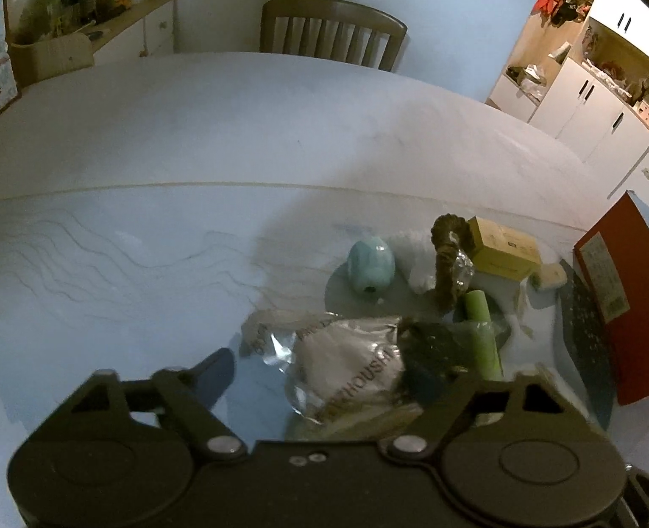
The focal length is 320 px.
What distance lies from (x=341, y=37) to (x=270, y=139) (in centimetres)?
84.0

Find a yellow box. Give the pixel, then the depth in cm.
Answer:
(503, 249), 21.6 cm

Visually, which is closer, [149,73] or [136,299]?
[136,299]

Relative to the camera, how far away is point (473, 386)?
83 mm

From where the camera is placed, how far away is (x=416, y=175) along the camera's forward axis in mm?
292

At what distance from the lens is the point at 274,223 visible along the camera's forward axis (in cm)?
22.4

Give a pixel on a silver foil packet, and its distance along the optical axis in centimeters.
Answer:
(346,364), 13.1 centimeters

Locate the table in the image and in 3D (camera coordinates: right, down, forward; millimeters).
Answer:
(198, 139), at (-117, -117, 262)

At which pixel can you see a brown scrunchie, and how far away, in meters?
(448,253), 0.173 meters

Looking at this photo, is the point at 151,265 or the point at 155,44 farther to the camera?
the point at 155,44

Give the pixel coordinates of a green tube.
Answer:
(480, 330)

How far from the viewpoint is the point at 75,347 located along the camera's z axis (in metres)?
0.143

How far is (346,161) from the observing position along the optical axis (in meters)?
0.280

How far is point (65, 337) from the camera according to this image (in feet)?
0.473

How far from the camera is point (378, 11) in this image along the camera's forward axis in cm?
74.6

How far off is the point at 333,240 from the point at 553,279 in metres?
0.210

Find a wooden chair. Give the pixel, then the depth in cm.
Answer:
(331, 33), 82.0 cm

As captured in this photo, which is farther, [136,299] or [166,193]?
[166,193]

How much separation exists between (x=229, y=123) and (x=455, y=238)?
0.236 m

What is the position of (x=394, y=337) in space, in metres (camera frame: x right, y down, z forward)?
(0.033, 0.035, 0.145)

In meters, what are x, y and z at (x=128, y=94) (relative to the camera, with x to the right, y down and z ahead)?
(-0.242, -0.216, 0.297)

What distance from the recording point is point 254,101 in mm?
314

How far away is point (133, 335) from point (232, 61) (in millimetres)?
394
